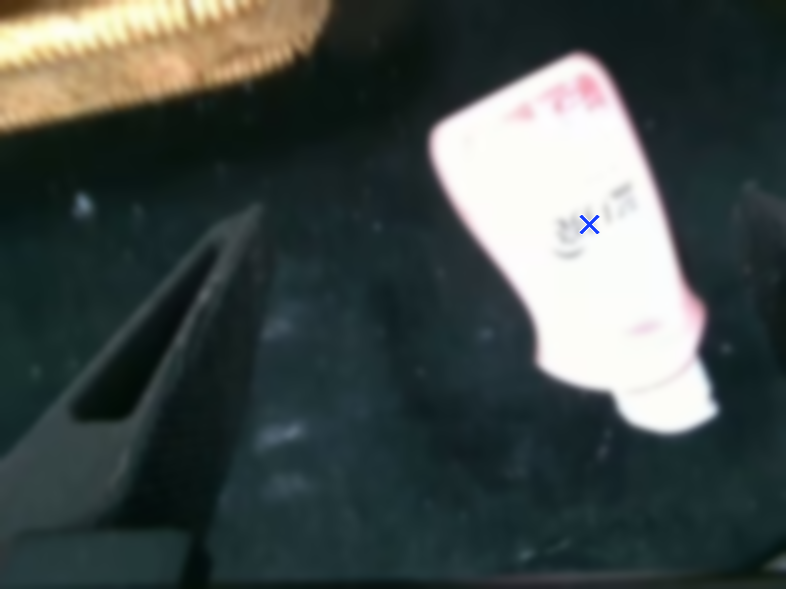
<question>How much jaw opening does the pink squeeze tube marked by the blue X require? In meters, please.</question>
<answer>0.049</answer>
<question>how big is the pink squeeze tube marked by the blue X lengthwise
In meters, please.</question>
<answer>0.095</answer>
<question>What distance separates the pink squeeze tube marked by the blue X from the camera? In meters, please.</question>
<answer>0.173</answer>
